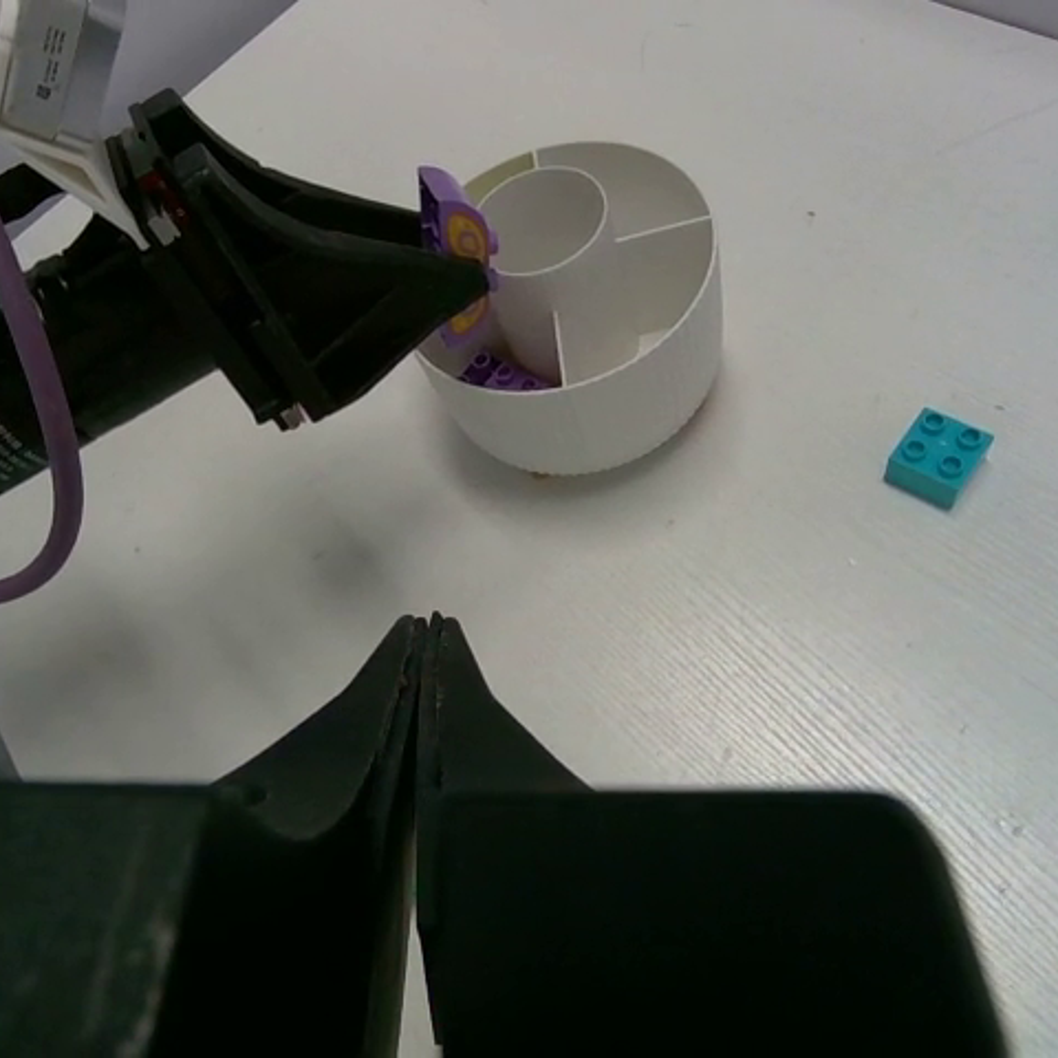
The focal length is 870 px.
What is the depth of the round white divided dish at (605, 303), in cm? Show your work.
Physical size ≈ 16.0 cm
Edge pixels: (537, 470), (628, 145)
Size in the image = √((628 − 537)² + (470 − 145)²) = 337 px
Distance = focal length × physical size / size in the image = 870 × 16.0 / 337 = 41.3 cm
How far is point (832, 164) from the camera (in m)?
0.485
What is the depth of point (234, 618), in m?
0.476
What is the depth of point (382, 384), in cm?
51.6
